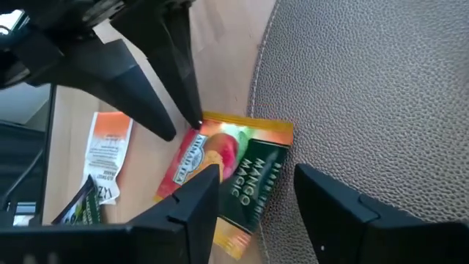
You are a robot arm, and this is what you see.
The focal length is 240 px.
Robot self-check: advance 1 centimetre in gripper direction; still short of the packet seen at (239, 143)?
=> Yes.
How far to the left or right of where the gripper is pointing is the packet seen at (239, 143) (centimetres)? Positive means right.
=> -0.9
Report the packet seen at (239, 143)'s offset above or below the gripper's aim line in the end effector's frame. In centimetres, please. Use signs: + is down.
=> -0.4
